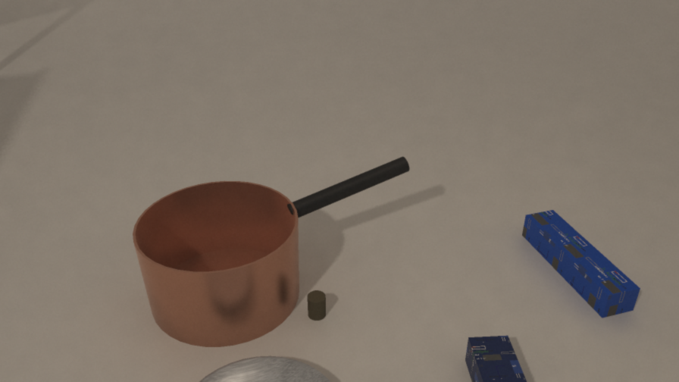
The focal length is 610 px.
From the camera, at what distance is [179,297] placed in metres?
0.687

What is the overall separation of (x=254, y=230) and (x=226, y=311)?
187 mm

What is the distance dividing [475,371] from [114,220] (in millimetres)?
603

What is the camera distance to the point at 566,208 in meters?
0.980

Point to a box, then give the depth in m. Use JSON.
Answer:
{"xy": [580, 264], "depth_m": 0.795}

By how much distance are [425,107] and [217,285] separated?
786 millimetres

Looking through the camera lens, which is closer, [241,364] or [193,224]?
[241,364]

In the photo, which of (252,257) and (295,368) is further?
(252,257)

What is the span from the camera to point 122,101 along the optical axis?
53.64 inches

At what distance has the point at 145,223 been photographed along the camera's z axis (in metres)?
0.769

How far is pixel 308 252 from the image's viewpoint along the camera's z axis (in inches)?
34.71

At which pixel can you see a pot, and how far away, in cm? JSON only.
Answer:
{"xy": [227, 242], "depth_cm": 87.8}

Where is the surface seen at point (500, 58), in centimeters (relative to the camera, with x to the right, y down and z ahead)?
(42.4, -34.8, 159.6)

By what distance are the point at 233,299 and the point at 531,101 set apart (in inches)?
36.29

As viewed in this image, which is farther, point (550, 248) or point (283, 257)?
point (550, 248)

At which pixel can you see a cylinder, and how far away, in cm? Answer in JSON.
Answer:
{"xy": [316, 305], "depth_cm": 74.7}

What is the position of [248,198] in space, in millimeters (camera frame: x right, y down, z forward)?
(-125, 10, 838)

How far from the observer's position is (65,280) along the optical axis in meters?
0.832

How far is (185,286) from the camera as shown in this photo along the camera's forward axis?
0.675 meters

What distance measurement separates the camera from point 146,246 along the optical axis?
773 millimetres
